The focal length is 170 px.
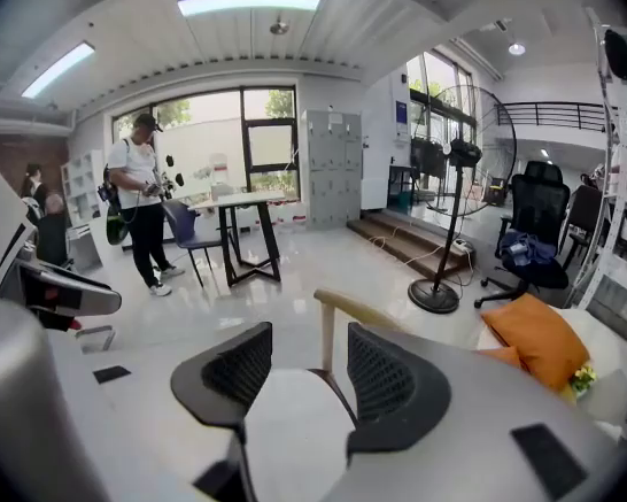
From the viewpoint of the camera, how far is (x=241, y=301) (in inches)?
53.64

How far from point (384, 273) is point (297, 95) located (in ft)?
10.590

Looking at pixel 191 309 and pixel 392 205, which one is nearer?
pixel 191 309

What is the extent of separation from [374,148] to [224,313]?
3275 millimetres

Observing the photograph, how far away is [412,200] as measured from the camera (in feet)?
11.112

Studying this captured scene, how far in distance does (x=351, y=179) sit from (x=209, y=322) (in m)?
2.807

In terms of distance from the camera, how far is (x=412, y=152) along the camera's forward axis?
11.210 feet

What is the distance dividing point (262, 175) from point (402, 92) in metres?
3.681

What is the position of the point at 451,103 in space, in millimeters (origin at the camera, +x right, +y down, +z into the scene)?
(4328, -4420, 3425)

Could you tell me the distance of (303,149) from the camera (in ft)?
8.622

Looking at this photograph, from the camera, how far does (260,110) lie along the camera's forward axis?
2.534m

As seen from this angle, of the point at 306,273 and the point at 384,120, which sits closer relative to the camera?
the point at 306,273

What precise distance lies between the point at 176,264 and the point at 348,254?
222.5 cm

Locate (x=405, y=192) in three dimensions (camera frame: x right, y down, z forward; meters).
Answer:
(1.975, -1.219, 3.336)

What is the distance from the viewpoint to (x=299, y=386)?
1.278 ft

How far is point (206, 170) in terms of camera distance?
1247 millimetres

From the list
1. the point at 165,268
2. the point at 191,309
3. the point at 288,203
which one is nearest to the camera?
the point at 191,309

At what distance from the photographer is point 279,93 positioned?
8.133ft

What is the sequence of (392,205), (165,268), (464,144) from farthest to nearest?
(392,205) > (165,268) > (464,144)

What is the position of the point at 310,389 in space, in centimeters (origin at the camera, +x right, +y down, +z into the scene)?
(-0.7, 35.0, 38.1)

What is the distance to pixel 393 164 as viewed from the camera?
3.424 metres

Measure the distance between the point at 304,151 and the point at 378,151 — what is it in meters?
1.351

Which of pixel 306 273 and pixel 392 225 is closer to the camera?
pixel 306 273
